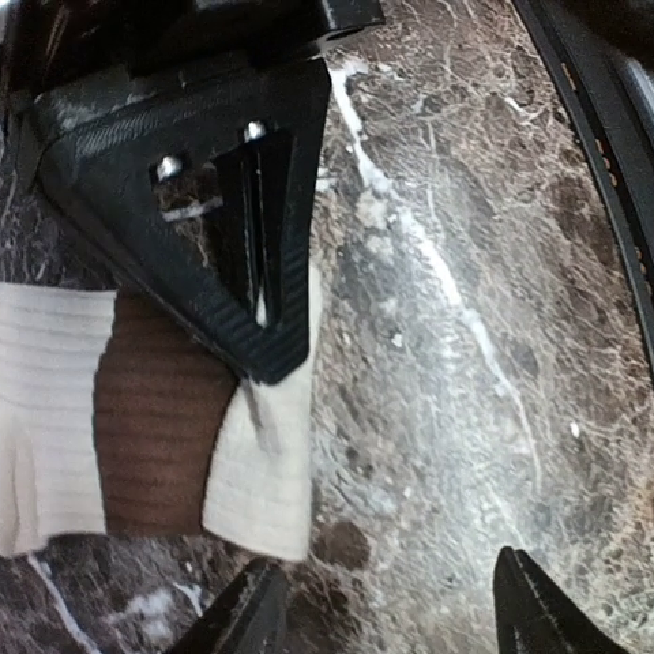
- How far across, left or right, is the ribbed cream fabric located at <259, 487> from the jaws in centimeters? No need to be exact.
- 4 cm left.
- Sideways distance, fingertips to the cream rib located at <29, 341> in centimeters? No need to be exact.
- 12 cm left.
- How far to go forward till I'm level with the ribbed cream fabric located at <259, 487> in centimeters? No need to be exact.
- 3 cm.
- what depth is the cream rib located at <29, 341> at
Measure in centimeters. No need to be exact.
- 12 cm.
